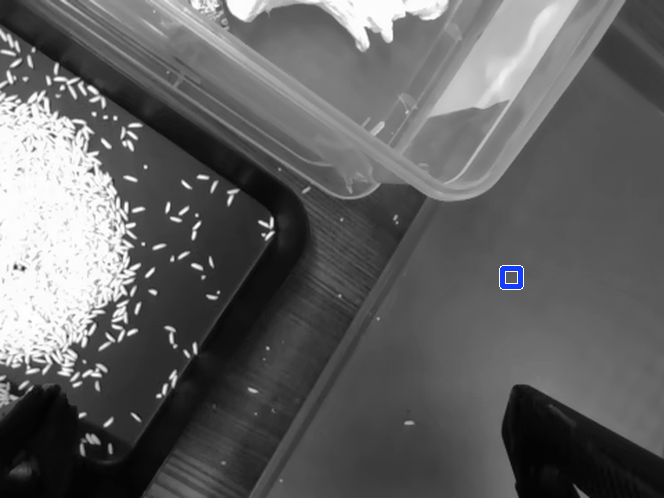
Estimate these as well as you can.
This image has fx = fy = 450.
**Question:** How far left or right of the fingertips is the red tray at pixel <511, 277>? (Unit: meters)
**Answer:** 0.134 to the right

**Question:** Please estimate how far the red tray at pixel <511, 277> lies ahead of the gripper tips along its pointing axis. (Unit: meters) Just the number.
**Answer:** 0.165

